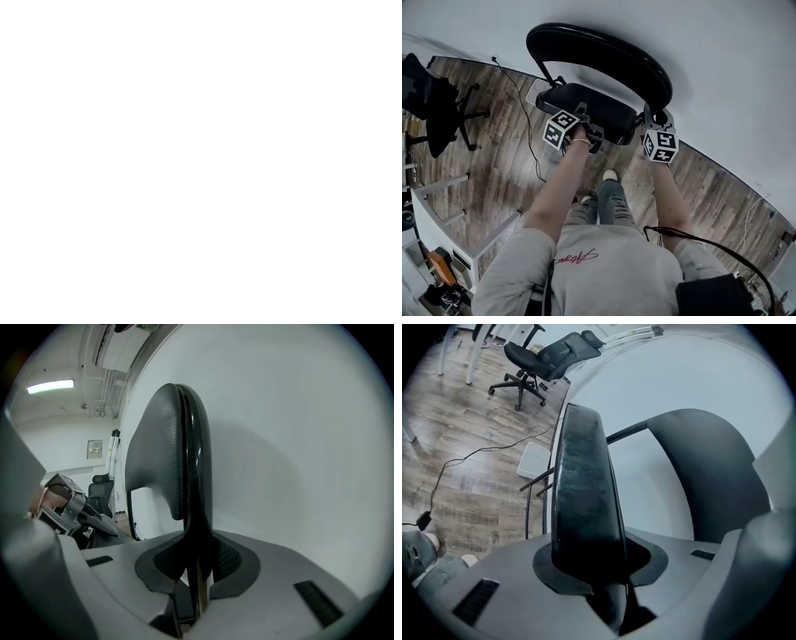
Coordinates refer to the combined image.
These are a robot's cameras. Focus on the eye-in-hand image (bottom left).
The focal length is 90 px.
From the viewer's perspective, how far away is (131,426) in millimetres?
674

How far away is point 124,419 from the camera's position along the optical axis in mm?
1105

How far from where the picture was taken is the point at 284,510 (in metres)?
0.115

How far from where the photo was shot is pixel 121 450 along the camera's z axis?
1.319 metres

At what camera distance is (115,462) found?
5.123 feet

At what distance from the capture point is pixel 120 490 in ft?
6.380

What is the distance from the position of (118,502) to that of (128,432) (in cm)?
238.1

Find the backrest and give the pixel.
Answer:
(179,447)

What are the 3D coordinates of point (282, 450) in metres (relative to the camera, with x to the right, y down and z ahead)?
(0.124, -0.049, 0.108)

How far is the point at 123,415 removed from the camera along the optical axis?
3.942 feet

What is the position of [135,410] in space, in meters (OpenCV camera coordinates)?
(-0.551, -0.618, 0.586)

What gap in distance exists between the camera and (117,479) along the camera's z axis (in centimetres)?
190.5
